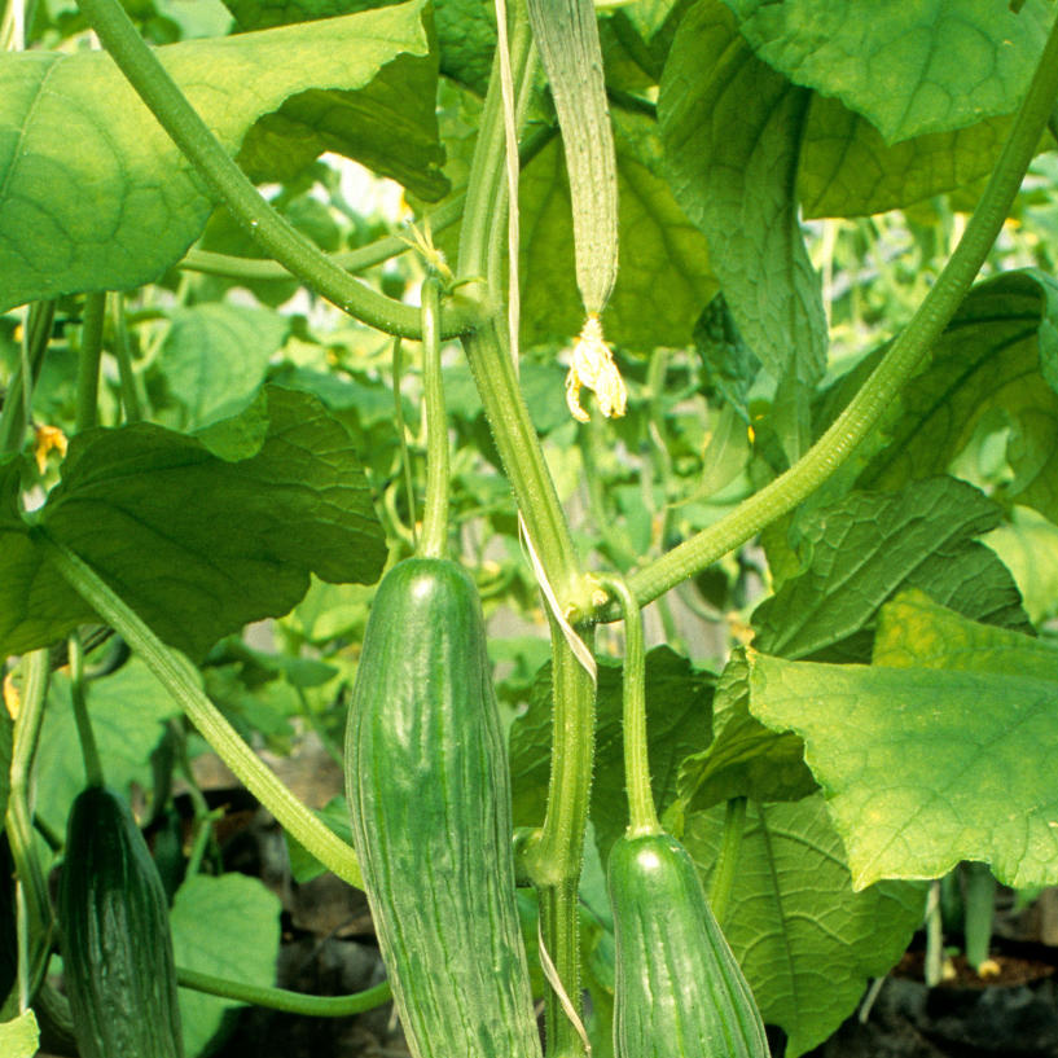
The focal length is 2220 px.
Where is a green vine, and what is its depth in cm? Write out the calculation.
Location: (202, 712)
Opposite edges: (35, 523), (360, 889)
Size in pixels = √((360 - 35)² + (889 - 523)²) = 489 px
Physical size ≈ 14.1 cm
Distance from the camera = focal length · physical size / size in pixels = 2220 · 14.1 / 489 = 64.0 cm
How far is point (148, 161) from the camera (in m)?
0.587
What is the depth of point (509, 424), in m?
0.573
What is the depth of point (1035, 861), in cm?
57.4
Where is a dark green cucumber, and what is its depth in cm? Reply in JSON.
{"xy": [466, 948], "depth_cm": 52.1}
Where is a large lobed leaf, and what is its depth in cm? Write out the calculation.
Location: (803, 916)
Opposite edges: (753, 806), (848, 1014)
Size in pixels = √((848 - 753)² + (1014 - 806)²) = 229 px
Physical size ≈ 8.3 cm
Distance from the camera = focal length · physical size / size in pixels = 2220 · 8.3 / 229 = 80.5 cm
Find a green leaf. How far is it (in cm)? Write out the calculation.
Location: (883, 567)
Opposite edges: (753, 615), (1000, 517)
Size in pixels = √((1000 - 753)² + (615 - 517)²) = 266 px
Physical size ≈ 8.8 cm
Distance from the camera = focal length · physical size / size in pixels = 2220 · 8.8 / 266 = 73.4 cm
